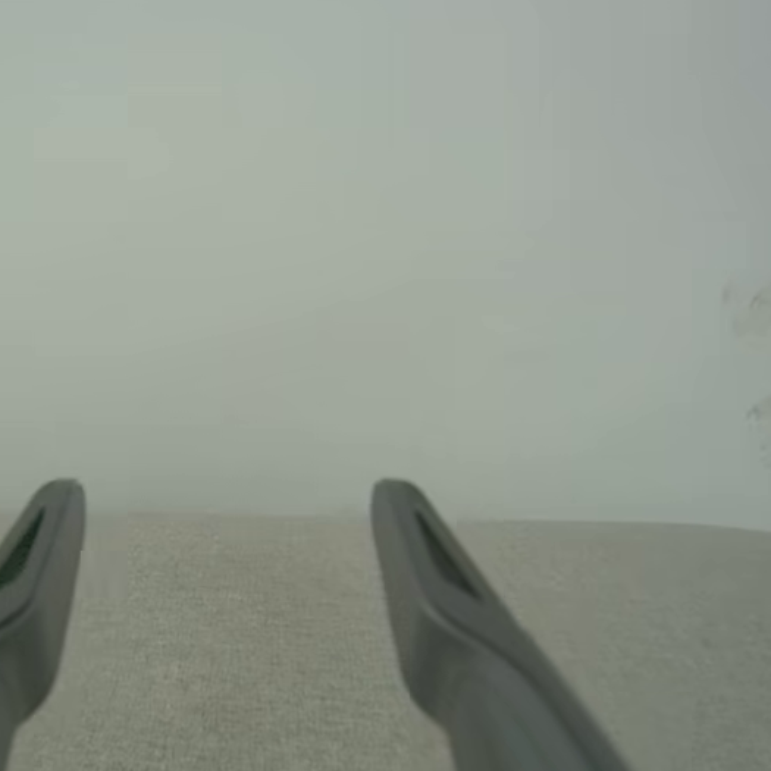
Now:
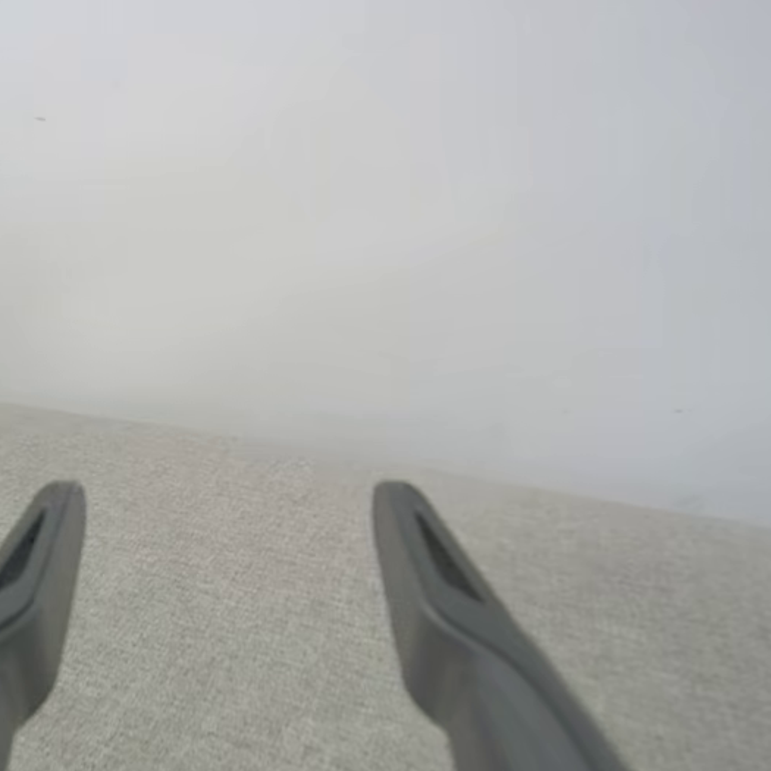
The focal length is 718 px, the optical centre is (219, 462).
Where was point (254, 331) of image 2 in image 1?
[9, 420]
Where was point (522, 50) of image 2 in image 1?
[171, 203]
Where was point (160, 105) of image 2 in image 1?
out of view
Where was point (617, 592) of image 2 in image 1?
[238, 574]
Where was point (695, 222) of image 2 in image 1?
[307, 314]
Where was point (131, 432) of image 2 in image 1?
out of view
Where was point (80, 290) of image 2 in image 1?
out of view
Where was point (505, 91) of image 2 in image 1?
[165, 232]
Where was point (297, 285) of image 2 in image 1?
[38, 381]
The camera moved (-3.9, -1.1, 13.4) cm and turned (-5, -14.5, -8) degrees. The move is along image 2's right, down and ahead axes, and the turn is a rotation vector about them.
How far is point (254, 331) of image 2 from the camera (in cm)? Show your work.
Match in image 1: (9, 420)
Lens distortion: small
Corrected for the turn = (9, 420) rotated by (5, 14.5, 8) degrees = (207, 344)
Disparity in x = 207 − 254 = -47 px
Pixels from centre = 207 − 219 = -12 px
Depth = (focal length × move right − pixels from centre × move ahead) / disparity = (718 × (-3.9) − (-12) × 13.4) / (-47) = (-2800.2 − (-160.8)) / (-47) = -2639.4 / (-47) = 56.2 cm
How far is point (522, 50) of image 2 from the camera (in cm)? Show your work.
Match in image 1: (171, 203)
Lens distortion: small
Corrected for the turn = (171, 203) rotated by (5, 14.5, 8) degrees = (399, 132)
Disparity in x = 399 − 522 = -123 px
Pixels from centre = 399 − 219 = 180 px
Depth = (focal length × move right − pixels from centre × move ahead) / disparity = (718 × (-3.9) − 180 × 13.4) / (-123) = (-2800.2 − 2412) / (-123) = -5212.2 / (-123) = 42.4 cm
